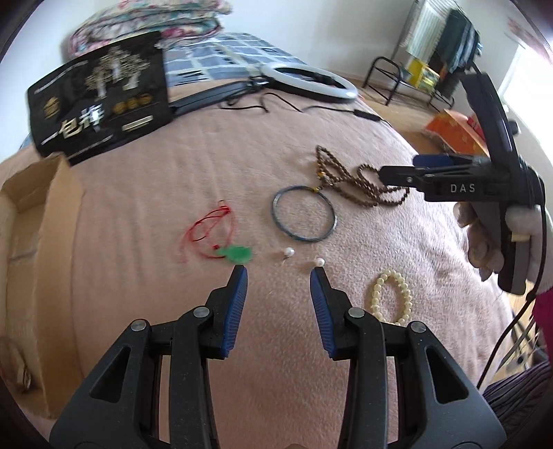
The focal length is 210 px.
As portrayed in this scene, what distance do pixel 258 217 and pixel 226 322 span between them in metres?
0.143

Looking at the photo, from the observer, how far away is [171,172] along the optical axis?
222 millimetres

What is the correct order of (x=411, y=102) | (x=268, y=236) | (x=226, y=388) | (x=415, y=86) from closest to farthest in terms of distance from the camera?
(x=226, y=388) → (x=268, y=236) → (x=415, y=86) → (x=411, y=102)

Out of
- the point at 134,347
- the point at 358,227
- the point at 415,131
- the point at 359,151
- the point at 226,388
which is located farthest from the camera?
the point at 415,131

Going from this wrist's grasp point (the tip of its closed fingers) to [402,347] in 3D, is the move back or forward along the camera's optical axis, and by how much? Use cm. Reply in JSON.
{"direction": "back", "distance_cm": 7.4}

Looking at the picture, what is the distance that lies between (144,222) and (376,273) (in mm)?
240

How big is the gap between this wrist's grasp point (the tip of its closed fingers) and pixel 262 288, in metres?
0.048

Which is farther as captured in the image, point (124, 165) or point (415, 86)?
point (415, 86)

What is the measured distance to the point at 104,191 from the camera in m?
0.190

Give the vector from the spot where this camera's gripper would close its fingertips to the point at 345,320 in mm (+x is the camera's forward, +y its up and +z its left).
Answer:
(-60, -4, -26)

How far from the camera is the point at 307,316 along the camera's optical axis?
6.41 inches

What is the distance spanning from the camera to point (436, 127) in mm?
1152

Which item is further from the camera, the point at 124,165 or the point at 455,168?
the point at 124,165

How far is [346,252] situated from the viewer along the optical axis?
0.204 metres

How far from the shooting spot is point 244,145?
27.0 centimetres

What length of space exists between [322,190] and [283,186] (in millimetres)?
48

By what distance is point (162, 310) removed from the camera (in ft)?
0.466

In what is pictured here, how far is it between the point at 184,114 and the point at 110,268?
26.1 centimetres

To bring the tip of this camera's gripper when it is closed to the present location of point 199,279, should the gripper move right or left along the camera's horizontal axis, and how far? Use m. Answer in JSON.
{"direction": "left", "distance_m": 0.065}

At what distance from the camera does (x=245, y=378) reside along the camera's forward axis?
4.97 inches

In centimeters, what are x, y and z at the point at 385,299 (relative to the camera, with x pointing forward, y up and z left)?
(18.2, -8.2, -10.8)

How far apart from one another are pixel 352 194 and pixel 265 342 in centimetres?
19.4

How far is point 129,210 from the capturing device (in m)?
0.185

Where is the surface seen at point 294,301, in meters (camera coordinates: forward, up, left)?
(0.169, -0.070, -0.015)

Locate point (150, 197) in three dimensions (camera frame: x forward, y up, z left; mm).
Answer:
(199, 21, 135)

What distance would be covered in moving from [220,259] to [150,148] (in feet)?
0.616

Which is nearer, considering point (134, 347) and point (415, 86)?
point (134, 347)
